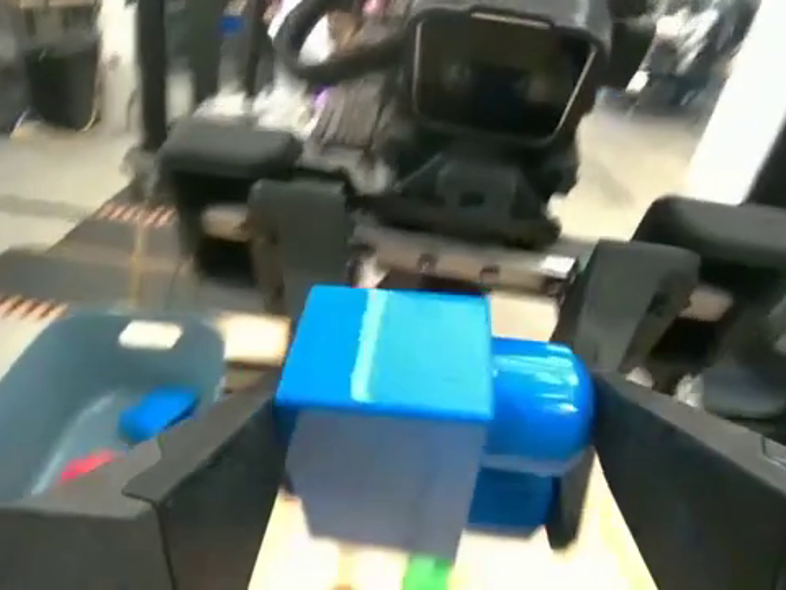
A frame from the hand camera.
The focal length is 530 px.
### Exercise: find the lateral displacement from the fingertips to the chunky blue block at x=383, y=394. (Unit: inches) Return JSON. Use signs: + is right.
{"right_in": -0.5}

